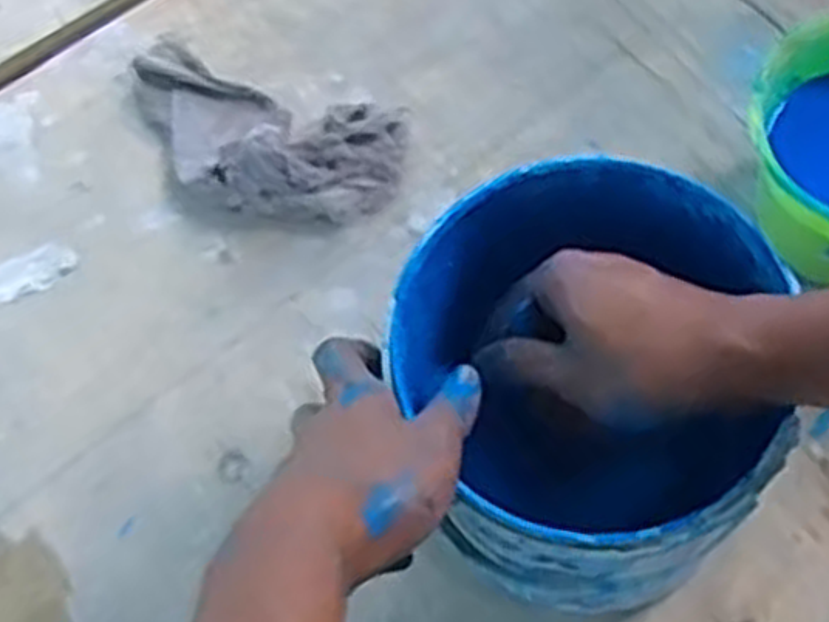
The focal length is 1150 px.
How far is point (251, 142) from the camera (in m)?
0.725
